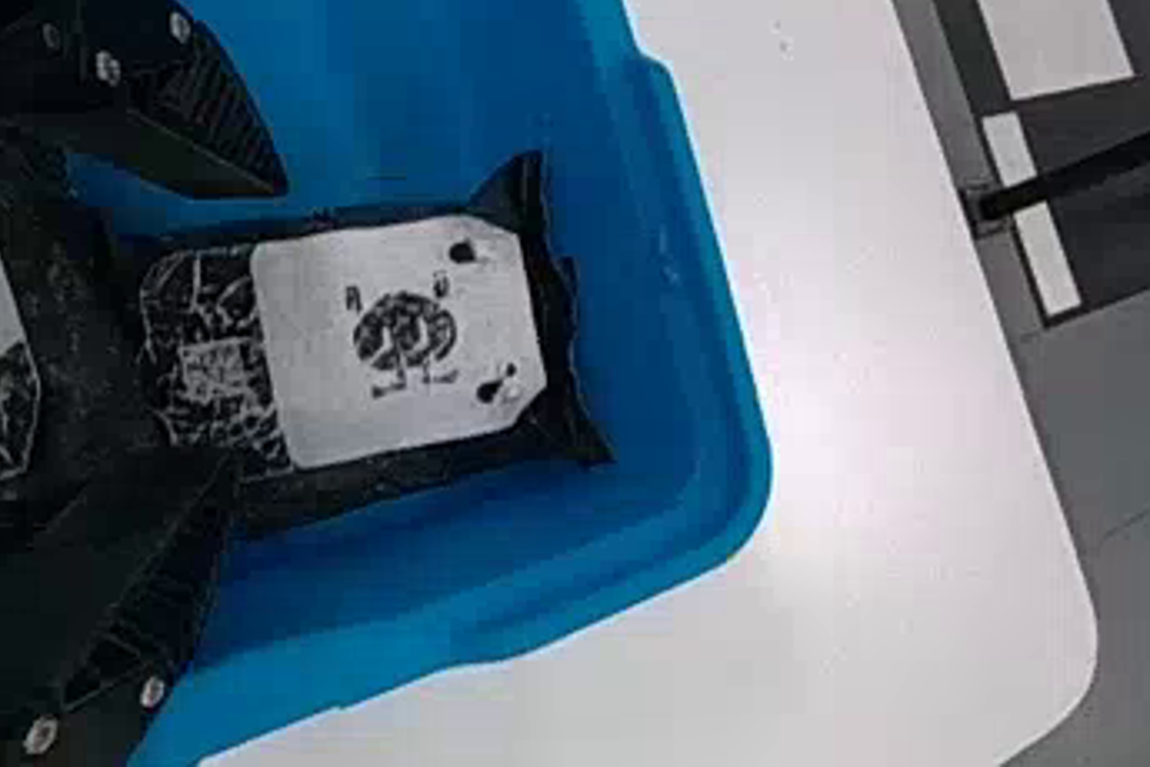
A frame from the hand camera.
Teleop here, how wide is the white label near (405, 368) so I can set the jaws?
(A) 7 centimetres (B) 13 centimetres
Answer: A
Estimate depth: the white label near (405, 368).
(A) 18 centimetres (B) 8 centimetres
Answer: A
Tell me the distance from the viewpoint to the black packet near (195, 308).
(A) 11 centimetres (B) 17 centimetres
Answer: B
